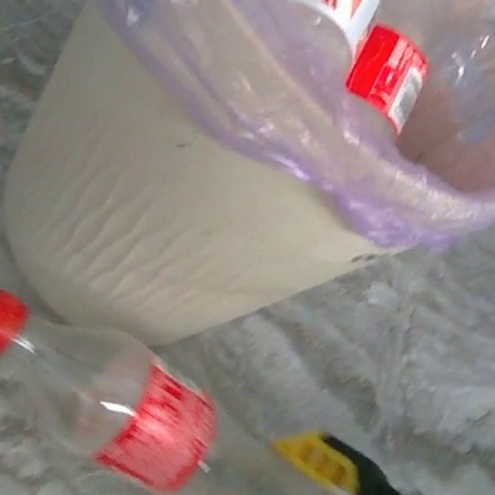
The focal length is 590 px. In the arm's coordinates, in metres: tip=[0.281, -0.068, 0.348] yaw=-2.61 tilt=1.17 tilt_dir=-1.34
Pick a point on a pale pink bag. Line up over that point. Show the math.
Pale pink bag: pixel (449, 206)
Spot straight below the gripper: left of the picture
Error right in the picture ≈ 0.124 m
Error up in the picture ≈ 0.103 m
Picture right, in the arm's axes = (cos(yaw), sin(yaw)) = (cos(-2.61), sin(-2.61)) = (-0.862, -0.507)
Picture up, in the arm's axes = (-sin(yaw), cos(yaw)) = (0.507, -0.862)
Move = error right × picture right + error up × picture up = 0.124 × (-0.862, -0.507) + 0.103 × (0.507, -0.862) = (-0.055, -0.152) m
Target = tip + move = (0.281, -0.068) + (-0.055, -0.152) = (0.226, -0.220) m
Distance to move = √((-0.055)² + (-0.152)²) = 0.162 m
Lined up before the move (within 0.02 m)? 0.162 ≥ 0.02, so no
